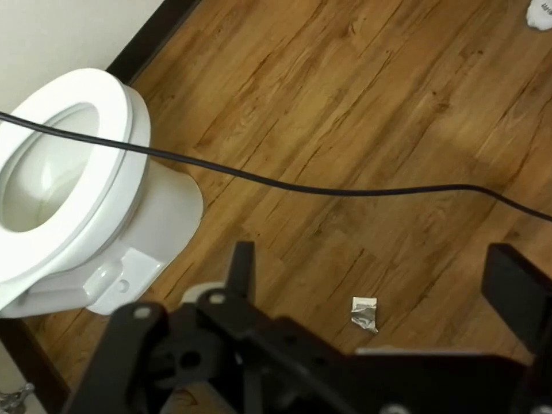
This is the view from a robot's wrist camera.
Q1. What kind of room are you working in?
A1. A bathroom

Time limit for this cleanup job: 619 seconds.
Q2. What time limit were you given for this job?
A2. 619 seconds

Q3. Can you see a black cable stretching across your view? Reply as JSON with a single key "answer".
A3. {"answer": "yes"}

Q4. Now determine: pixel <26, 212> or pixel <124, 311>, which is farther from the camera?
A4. Pixel <26, 212> is the more distant one.

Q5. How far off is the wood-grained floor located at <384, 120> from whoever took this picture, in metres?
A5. Estimated at 1.107 m.

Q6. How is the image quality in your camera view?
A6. The view is fairly evenly lit and clear enough to make things out, though a little soft.

